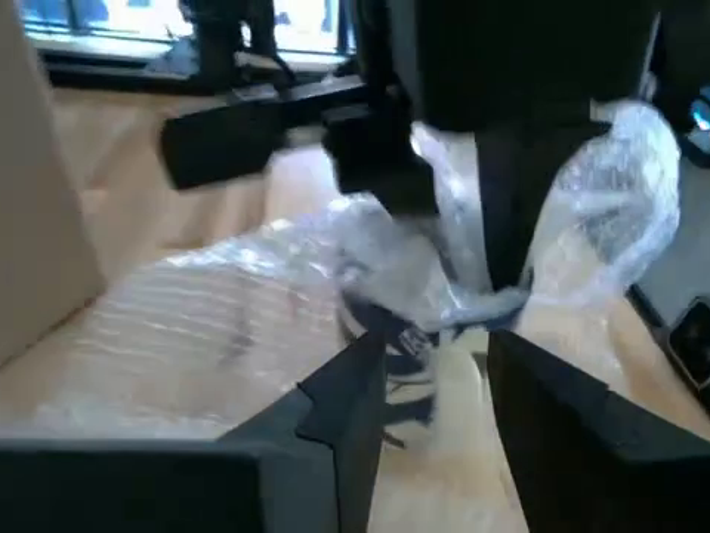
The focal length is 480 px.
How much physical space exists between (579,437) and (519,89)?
68mm

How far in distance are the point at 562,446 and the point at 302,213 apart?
14.59 inches

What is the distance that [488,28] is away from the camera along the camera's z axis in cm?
8.7

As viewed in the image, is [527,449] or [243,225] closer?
[527,449]

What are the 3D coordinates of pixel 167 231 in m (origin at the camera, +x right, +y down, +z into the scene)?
(-0.145, -0.027, 0.387)

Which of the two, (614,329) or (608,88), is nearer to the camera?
(608,88)

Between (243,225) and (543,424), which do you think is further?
(243,225)

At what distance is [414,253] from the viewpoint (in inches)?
7.03

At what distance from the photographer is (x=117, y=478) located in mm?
38

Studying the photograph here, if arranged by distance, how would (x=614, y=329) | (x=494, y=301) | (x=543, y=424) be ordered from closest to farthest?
(x=543, y=424) < (x=494, y=301) < (x=614, y=329)

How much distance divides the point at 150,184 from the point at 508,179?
1.205 ft

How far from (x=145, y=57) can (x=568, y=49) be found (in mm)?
665

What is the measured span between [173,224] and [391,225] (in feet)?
0.866

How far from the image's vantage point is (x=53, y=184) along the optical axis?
0.259 meters

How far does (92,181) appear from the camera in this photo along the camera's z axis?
436mm

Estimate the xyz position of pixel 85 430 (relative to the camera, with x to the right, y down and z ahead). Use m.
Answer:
(-0.136, 0.083, 0.252)

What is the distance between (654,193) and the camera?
189 millimetres

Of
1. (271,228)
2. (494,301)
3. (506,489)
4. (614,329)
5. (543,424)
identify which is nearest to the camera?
(543,424)

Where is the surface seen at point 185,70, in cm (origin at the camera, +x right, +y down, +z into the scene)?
(-20.6, -24.0, 60.6)

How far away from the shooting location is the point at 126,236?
1.243 feet

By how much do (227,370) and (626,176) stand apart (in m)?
0.232

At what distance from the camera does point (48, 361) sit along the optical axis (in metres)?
0.284

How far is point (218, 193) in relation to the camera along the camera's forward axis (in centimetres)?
43.5
